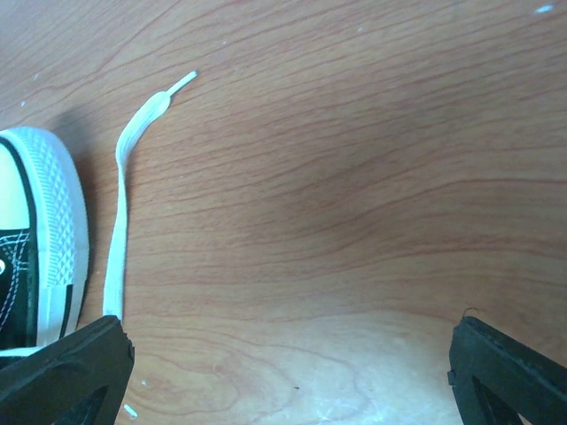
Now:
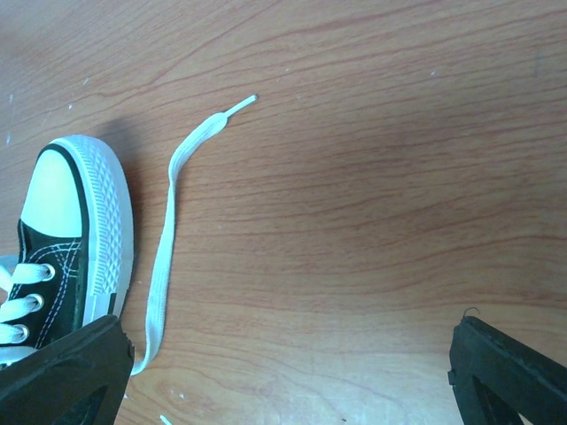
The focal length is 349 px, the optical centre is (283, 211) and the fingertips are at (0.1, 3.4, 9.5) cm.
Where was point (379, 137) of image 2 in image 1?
[314, 100]
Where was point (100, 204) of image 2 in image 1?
[48, 194]
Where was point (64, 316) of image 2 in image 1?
[17, 311]
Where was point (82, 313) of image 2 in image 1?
[37, 307]
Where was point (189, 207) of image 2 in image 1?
[140, 191]
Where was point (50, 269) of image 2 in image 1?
[1, 264]
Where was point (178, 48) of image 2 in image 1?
[122, 32]
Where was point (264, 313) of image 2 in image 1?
[216, 290]
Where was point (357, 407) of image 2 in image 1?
[308, 373]
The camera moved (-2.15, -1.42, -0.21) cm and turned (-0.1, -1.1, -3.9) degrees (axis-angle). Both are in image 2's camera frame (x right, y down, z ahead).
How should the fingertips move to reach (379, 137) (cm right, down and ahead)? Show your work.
Match in image 1: (314, 100)
Lens distortion: small
With the camera's turn undone = (314, 100) rotated by (0.1, 1.1, 3.9) degrees = (328, 102)
Disparity in x = 328 - 379 = -51 px
Pixels from centre = 328 - 283 = 45 px
Depth = (focal length * move right - pixels from centre * move ahead) / disparity = (349 * (-2.15) - 45 * (-0.21)) / (-51) = (-750.35 - (-9.45)) / (-51) = -740.9 / (-51) = 14.5 cm
Right of the camera = (x - centre x) * depth / focal length = (379 - 283) * 14.5 / 349 = 4.0 cm
Down from the camera = (y - centre y) * depth / focal length = (137 - 211) * 14.5 / 349 = -3.1 cm
Offset = (right, down, depth) - fingertips = (4.0, -3.1, 14.5) - (0.1, 3.4, 9.5) = (3.9, -6.5, 5.0) cm
Between the fingers? no
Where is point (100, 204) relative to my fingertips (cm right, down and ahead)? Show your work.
Match in image 1: (48, 194)
Lens distortion: small
With the camera's turn undone = (48, 194) rotated by (0.1, 1.1, 3.9) degrees = (59, 178)
Disparity in x = 59 - 100 = -41 px
Pixels from centre = 59 - 283 = -224 px
Depth = (focal length * move right - pixels from centre * move ahead) / disparity = (349 * (-2.15) - (-224) * (-0.21)) / (-41) = (-750.35 - 47.04) / (-41) = -797.39 / (-41) = 19.4 cm
Right of the camera = (x - centre x) * depth / focal length = (100 - 283) * 19.4 / 349 = -10.2 cm
Down from the camera = (y - centre y) * depth / focal length = (204 - 211) * 19.4 / 349 = -0.4 cm
Offset = (right, down, depth) - fingertips = (-10.2, -0.4, 19.4) - (0.1, 3.4, 9.5) = (-10.3, -3.8, 9.9) cm
Between the fingers? no
